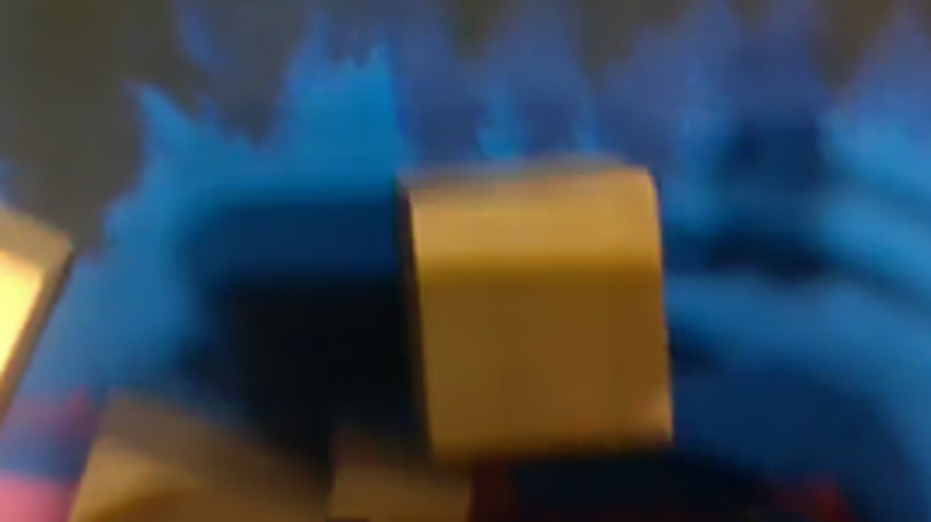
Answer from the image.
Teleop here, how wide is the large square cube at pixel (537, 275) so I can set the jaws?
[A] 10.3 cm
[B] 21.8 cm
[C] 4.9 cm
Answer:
C
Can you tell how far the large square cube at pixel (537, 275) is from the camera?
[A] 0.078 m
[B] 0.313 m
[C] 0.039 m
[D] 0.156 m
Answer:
B
